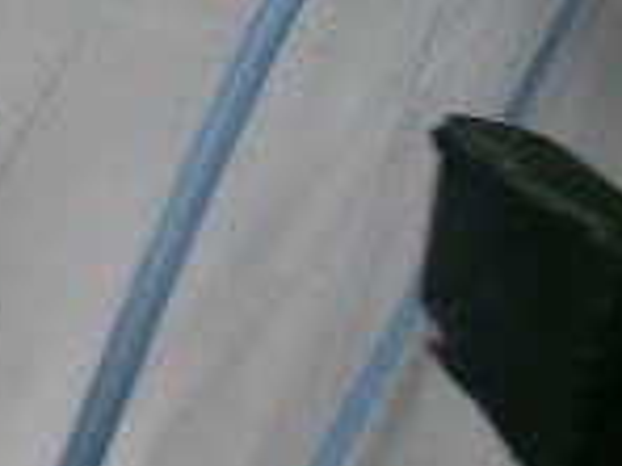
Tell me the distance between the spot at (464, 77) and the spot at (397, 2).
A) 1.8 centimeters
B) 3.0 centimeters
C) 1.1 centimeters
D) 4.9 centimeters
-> B
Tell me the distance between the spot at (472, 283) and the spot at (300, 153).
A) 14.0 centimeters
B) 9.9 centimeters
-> A
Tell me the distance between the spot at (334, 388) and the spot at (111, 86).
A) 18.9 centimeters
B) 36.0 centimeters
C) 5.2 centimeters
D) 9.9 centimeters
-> D
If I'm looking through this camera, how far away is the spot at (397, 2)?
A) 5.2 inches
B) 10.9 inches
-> B
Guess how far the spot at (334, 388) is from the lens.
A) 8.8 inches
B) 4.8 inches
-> A
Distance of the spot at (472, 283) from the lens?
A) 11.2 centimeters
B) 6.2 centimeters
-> A
